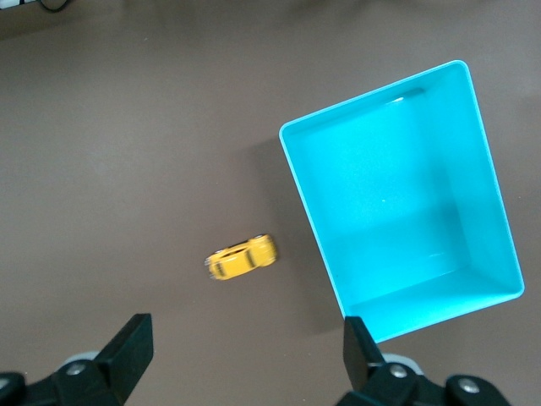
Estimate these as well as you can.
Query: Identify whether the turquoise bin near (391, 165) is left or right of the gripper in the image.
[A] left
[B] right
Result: B
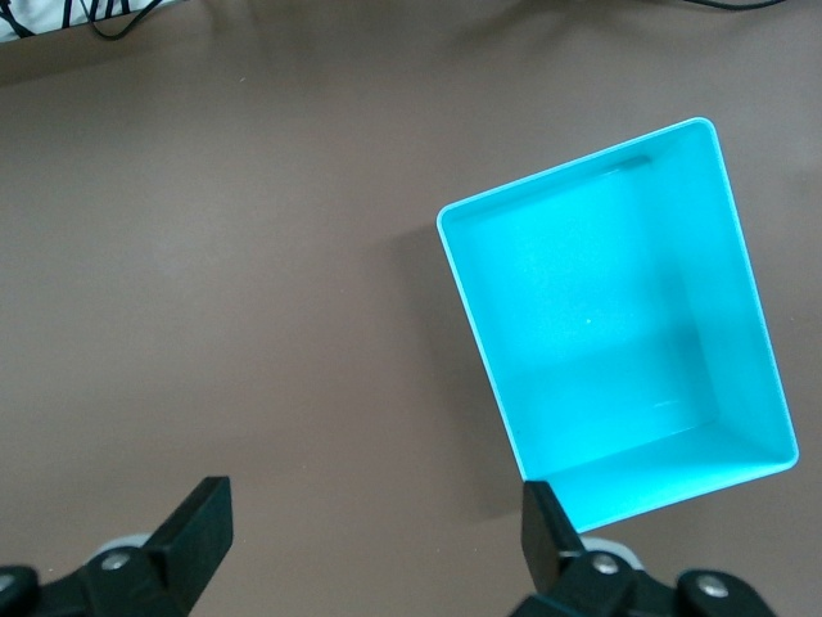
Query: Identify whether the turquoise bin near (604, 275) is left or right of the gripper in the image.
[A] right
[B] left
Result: A
